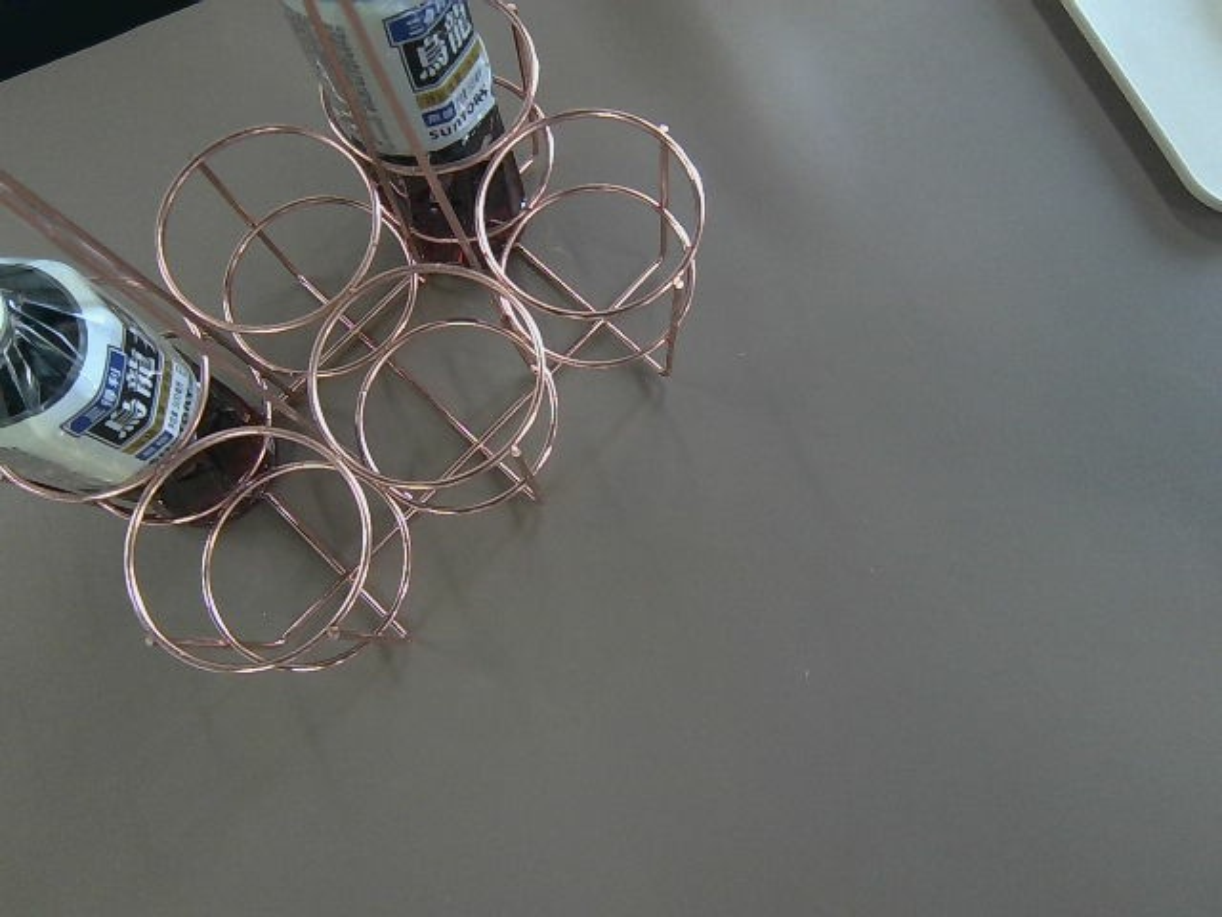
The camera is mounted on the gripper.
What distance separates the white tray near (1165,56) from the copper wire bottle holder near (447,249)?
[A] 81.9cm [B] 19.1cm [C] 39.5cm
C
